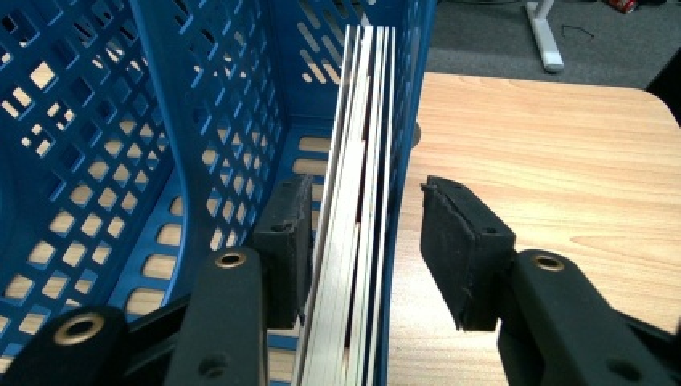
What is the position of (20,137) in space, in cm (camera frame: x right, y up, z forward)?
(-13.8, 2.4, 15.0)

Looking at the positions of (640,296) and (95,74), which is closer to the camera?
(95,74)

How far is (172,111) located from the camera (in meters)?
0.118

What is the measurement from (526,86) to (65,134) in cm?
35.6

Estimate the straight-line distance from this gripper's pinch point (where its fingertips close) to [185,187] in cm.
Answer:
7.1

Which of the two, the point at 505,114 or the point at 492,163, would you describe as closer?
the point at 492,163

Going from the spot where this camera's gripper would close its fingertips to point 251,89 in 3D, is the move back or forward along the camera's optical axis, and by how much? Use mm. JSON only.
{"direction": "forward", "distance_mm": 82}

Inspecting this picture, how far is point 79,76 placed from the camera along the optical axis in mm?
179

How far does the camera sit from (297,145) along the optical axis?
0.283 m

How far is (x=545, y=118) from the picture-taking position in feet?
0.998

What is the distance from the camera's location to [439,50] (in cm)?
137.9

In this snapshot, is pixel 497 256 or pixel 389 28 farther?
pixel 389 28

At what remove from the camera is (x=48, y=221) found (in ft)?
0.552

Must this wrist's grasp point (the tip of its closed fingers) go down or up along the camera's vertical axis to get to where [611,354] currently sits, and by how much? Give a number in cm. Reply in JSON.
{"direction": "down", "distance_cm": 1.6}

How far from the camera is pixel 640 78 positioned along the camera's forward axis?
1270 mm

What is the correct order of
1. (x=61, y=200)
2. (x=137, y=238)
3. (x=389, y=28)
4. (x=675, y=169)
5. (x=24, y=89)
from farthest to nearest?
1. (x=675, y=169)
2. (x=137, y=238)
3. (x=389, y=28)
4. (x=61, y=200)
5. (x=24, y=89)

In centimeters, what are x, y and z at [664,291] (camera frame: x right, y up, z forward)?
(20.4, -6.2, 21.8)

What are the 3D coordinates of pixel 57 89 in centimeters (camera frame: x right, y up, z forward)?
(-13.5, 4.9, 16.5)

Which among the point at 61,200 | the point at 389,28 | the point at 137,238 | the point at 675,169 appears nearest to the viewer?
the point at 61,200

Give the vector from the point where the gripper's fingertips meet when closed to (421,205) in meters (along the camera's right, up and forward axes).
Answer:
(0.051, -0.002, 0.143)

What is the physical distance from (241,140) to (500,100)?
0.801ft

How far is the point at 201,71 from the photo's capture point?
13.7 cm

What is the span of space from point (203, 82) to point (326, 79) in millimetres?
127

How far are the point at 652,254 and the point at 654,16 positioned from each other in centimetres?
187.9

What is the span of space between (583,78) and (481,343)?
56.47 inches

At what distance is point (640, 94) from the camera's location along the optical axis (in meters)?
0.322

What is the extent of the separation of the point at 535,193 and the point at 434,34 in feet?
4.498
